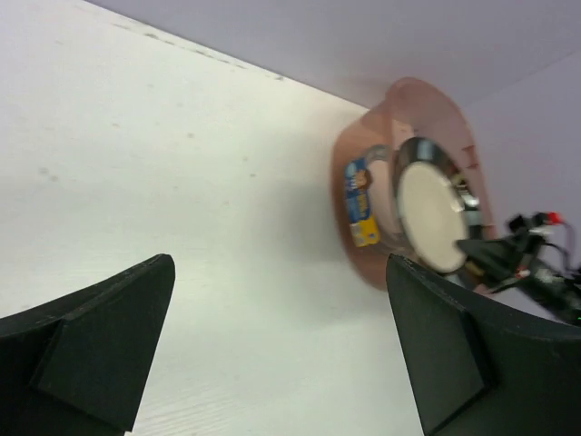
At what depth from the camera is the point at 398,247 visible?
1.780 feet

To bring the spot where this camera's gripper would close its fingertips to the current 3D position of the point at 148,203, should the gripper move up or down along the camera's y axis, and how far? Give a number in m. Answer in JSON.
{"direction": "up", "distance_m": 0.039}

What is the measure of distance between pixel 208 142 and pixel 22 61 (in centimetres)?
22.0

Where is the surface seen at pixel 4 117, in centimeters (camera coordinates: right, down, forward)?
(-29.1, -10.6, 35.3)

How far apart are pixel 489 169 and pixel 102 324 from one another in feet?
2.922

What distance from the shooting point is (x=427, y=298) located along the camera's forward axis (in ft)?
0.349

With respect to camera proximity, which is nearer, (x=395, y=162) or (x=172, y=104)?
(x=172, y=104)

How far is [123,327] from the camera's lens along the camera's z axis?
4.16 inches

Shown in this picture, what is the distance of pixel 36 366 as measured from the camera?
0.070 m

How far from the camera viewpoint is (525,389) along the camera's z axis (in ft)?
0.207

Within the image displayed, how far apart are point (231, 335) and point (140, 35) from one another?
1.369 ft

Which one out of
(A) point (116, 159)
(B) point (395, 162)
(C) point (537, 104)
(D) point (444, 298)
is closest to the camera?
(D) point (444, 298)

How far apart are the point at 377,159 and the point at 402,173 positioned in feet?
0.153

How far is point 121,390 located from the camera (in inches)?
4.10

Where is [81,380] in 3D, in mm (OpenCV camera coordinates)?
(-51, 38, 85)

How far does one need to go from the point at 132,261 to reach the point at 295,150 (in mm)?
331

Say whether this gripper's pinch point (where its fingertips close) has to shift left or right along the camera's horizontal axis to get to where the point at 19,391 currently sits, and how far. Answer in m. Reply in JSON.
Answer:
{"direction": "left", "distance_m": 0.046}

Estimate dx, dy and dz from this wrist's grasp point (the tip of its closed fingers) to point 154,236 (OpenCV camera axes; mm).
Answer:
(-158, 0, 271)

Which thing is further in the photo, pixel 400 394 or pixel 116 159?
pixel 400 394

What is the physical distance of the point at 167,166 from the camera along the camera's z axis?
1.487ft

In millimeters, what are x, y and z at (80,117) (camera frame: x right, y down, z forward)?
(-242, -119, 400)

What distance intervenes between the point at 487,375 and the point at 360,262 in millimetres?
582

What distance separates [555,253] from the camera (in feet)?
2.311

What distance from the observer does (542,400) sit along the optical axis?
6.1cm

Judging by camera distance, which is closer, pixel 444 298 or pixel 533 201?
pixel 444 298

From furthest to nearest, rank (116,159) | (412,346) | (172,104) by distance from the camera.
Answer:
1. (172,104)
2. (116,159)
3. (412,346)

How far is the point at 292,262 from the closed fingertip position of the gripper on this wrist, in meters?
0.399
